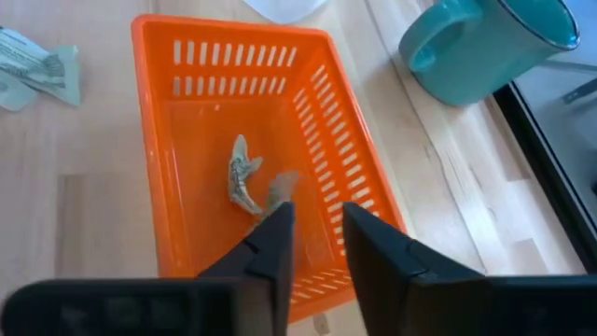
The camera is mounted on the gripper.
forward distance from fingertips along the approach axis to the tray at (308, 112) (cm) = 11.4
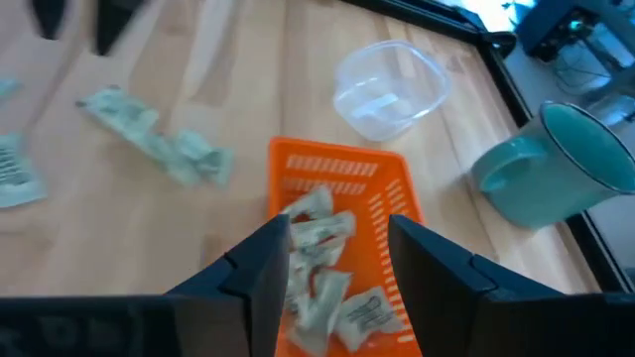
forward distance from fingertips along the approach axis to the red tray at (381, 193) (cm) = 15.6
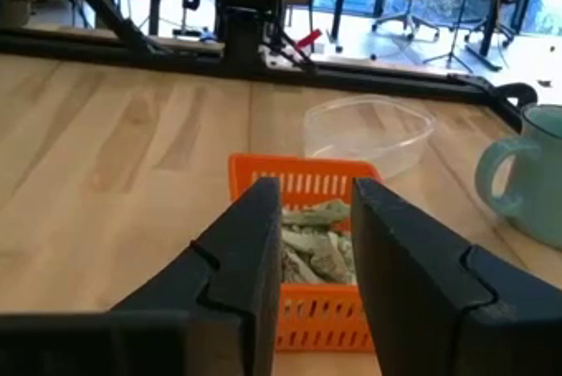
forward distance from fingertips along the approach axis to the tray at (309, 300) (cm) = 13.7
